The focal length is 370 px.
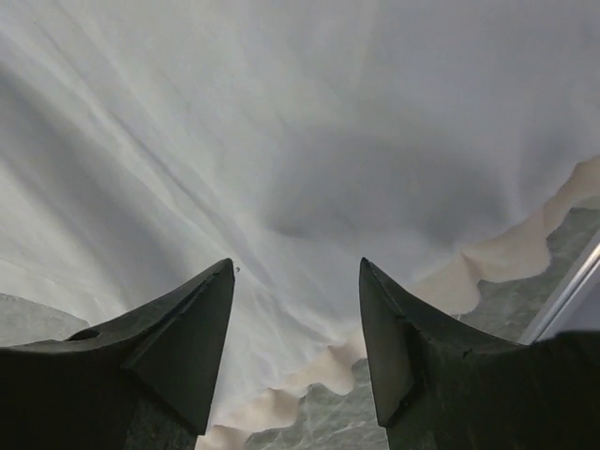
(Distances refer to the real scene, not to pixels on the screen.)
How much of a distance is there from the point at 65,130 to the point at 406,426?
16.6 cm

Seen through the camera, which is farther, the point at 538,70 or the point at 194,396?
the point at 538,70

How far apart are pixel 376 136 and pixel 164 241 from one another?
0.114m

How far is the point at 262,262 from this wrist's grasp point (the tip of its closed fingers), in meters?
0.048

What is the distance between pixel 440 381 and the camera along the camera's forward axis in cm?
5.6

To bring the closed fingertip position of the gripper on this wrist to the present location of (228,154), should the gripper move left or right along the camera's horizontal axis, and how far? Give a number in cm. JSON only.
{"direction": "left", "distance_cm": 3.0}

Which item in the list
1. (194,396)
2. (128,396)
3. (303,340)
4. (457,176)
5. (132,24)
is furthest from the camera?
(303,340)

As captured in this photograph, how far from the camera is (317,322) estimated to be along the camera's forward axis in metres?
0.219

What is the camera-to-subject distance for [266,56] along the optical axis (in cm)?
14.2

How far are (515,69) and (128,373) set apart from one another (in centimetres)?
16.4

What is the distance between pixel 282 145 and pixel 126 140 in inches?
2.63

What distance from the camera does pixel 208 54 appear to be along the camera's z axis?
14.0 cm

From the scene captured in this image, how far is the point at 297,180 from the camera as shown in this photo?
169mm

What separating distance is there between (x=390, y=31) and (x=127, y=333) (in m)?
0.133

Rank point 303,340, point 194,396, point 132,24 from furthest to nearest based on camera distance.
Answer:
1. point 303,340
2. point 132,24
3. point 194,396

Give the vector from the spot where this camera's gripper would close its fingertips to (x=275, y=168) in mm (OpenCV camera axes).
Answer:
(-9, -43, 17)

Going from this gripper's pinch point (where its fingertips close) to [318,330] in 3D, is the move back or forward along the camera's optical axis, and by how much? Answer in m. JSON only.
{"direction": "forward", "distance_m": 0.073}

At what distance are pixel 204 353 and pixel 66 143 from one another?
0.113 metres

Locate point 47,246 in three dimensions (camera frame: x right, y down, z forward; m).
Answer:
(-0.130, 0.011, 0.182)

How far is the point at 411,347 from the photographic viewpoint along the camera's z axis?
0.072 m

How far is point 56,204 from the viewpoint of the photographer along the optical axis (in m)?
0.170

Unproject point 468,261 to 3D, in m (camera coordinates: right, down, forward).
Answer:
(0.085, 0.020, 0.194)

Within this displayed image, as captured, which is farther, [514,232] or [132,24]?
[514,232]

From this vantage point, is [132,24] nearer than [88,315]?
Yes

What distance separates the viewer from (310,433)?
0.282m

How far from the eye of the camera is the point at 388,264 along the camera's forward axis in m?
0.194

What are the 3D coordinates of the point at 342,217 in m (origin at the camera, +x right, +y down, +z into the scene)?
(0.017, -0.003, 0.179)
